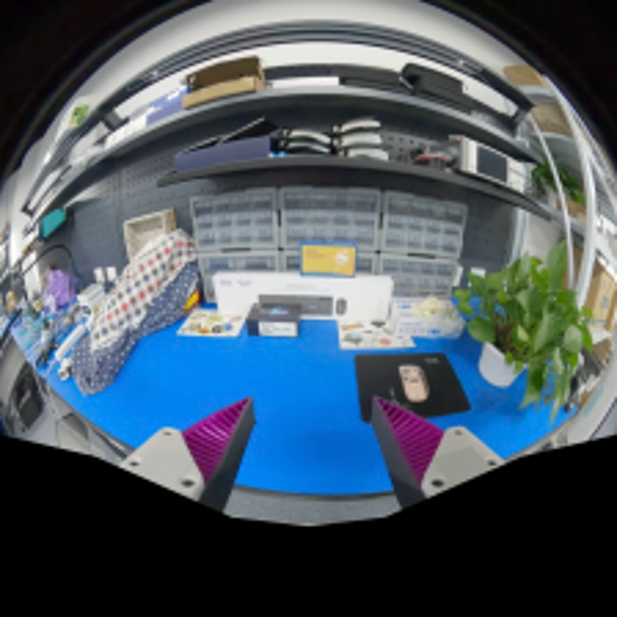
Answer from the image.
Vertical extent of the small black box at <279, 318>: 0.056 metres.
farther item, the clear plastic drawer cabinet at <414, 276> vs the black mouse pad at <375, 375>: The clear plastic drawer cabinet.
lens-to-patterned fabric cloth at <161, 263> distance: 0.672 metres.
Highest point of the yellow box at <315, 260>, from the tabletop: 0.224 metres.
